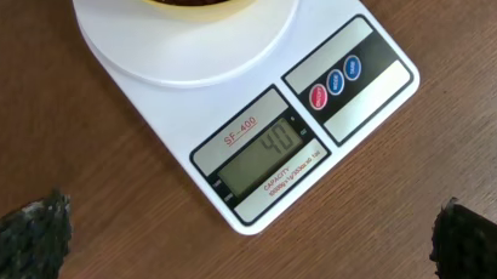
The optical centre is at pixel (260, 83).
Operator: Hey, could you tell me where the display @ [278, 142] sits relative to the gripper camera? Give me x, y, z in centimeters, with the axes defined as x right, y up, z backward.
Robot: (1.2, -3.6, -23.9)
